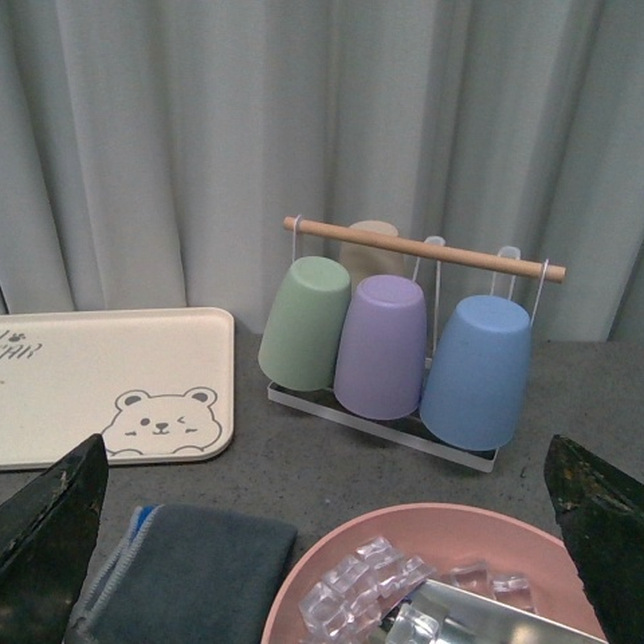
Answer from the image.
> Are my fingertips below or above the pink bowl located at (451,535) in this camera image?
above
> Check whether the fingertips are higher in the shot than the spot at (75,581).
yes
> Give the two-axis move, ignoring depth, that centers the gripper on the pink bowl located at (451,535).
3.9 in to the right; 7.8 in down
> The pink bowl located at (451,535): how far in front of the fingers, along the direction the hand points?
around 5.4 in
